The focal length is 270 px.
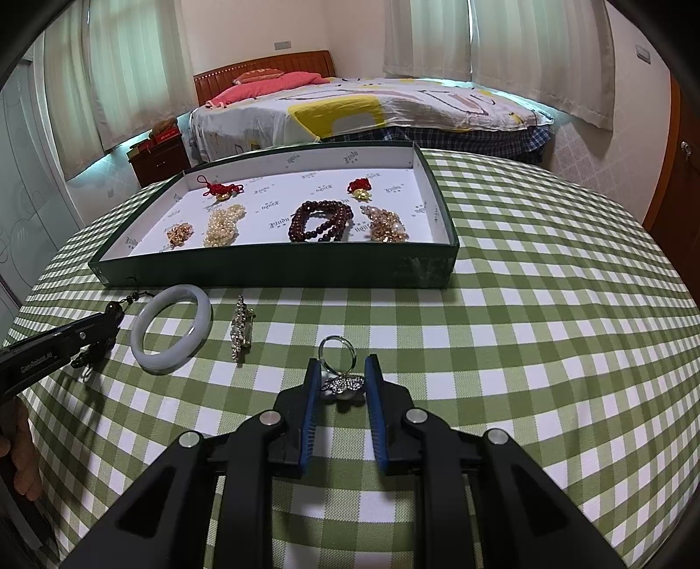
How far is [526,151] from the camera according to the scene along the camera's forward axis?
2.904 ft

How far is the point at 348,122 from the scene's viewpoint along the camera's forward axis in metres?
0.472

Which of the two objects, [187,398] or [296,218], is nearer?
[187,398]

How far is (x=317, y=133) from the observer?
45.8 cm

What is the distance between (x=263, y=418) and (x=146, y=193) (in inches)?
20.69

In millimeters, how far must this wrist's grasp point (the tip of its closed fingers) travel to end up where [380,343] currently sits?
26

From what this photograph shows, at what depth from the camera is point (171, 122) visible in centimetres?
141.6

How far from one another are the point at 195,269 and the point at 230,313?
1.66 inches

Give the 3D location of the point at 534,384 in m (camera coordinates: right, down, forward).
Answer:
(0.102, 0.044, 0.109)

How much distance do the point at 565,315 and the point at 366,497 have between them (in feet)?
0.535

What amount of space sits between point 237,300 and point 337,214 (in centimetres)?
9.6

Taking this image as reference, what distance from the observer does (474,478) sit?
62 millimetres

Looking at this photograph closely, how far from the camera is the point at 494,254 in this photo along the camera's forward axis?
17.8 centimetres

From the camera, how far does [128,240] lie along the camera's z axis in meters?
0.235

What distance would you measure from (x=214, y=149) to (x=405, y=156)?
1262mm

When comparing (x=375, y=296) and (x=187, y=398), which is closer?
(x=187, y=398)

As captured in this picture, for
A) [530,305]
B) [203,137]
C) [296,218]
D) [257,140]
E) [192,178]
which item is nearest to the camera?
[530,305]

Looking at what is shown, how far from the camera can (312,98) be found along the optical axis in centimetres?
50.1

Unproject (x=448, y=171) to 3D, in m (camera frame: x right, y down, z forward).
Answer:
(0.132, -0.158, 0.282)

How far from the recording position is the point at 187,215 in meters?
0.273

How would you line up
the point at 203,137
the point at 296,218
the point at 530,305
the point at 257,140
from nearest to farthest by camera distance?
the point at 530,305
the point at 296,218
the point at 257,140
the point at 203,137

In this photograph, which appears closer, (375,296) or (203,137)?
(375,296)

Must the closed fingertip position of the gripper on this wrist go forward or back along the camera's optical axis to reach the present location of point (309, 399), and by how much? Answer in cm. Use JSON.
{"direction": "back", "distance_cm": 3.9}

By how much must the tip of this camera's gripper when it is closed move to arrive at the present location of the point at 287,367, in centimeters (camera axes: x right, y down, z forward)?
(-2.9, -0.2, 0.5)

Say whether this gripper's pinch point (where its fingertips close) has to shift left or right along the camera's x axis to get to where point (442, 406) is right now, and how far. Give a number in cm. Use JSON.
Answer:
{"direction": "right", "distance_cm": 4.6}

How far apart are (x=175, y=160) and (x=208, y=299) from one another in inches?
83.56

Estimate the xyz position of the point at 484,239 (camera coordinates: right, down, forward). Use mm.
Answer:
(116, -49, 190)
